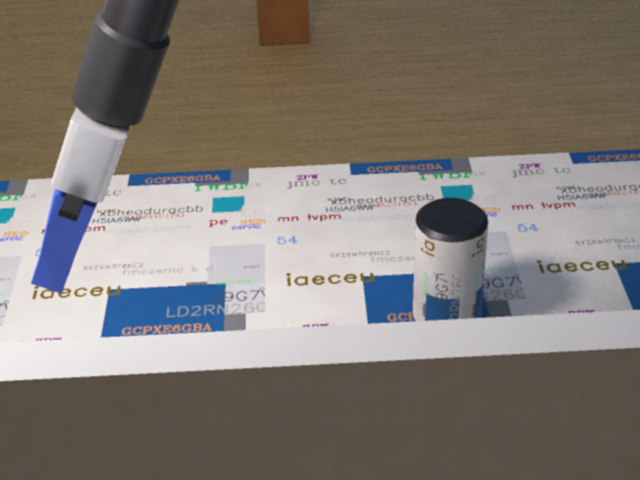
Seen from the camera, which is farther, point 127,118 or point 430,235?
point 430,235

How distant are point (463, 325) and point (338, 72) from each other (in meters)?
2.398

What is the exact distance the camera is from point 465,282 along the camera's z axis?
0.989 metres

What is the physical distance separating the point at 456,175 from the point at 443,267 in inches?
11.49

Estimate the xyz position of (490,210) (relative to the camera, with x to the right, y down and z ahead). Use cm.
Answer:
(18.8, -3.3, 119.1)

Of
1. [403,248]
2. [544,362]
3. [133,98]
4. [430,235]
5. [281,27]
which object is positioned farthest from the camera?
[281,27]

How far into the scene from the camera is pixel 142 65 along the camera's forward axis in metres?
0.673

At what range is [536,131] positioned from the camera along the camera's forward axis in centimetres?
249.8

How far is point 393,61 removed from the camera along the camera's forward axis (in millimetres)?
2788

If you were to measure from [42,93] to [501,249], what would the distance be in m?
1.852

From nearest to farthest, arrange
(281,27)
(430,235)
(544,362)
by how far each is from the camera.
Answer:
(544,362), (430,235), (281,27)

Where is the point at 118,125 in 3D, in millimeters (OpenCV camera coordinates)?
(-130, -74, 695)

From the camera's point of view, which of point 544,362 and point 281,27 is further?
point 281,27

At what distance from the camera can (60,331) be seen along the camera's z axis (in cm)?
105.6

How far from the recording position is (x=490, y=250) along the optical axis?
1.135 m

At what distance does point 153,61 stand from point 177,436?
0.335m

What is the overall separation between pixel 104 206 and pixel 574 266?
1.714 feet

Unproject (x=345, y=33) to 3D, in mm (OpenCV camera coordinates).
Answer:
(69, -560, 2922)

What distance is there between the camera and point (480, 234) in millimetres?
965

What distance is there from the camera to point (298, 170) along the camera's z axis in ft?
4.154

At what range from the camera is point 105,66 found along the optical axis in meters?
0.672

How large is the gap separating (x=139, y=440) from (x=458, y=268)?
0.606m
